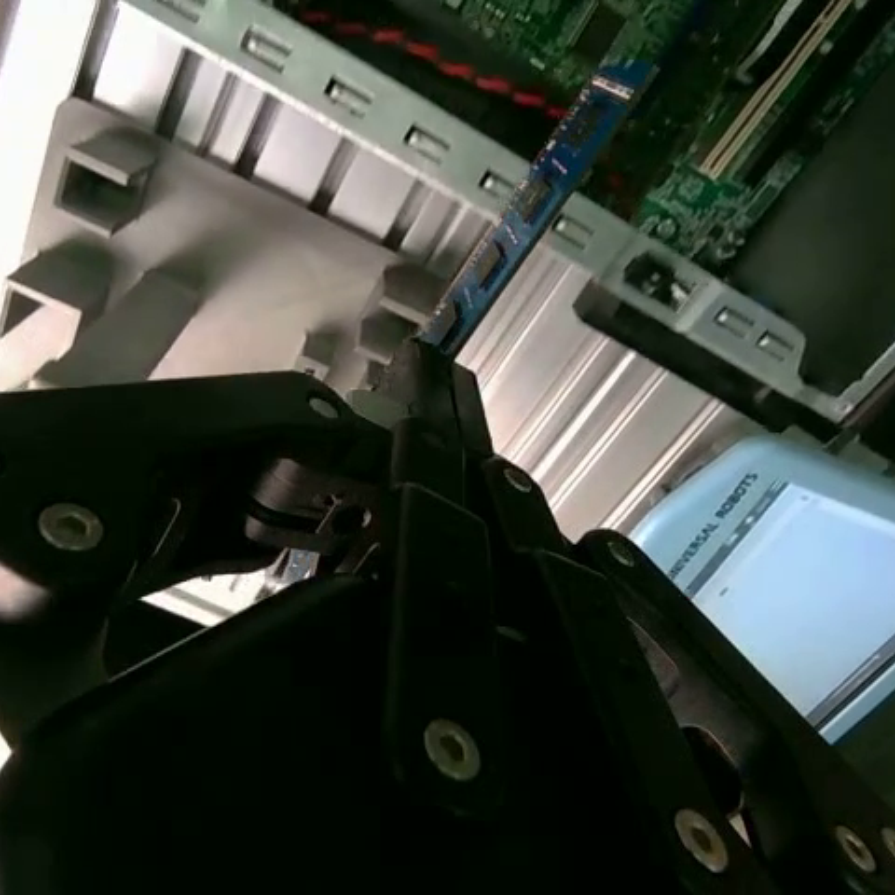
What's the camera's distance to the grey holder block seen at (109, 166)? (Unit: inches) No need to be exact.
12 in
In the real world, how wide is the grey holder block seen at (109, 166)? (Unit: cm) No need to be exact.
4 cm
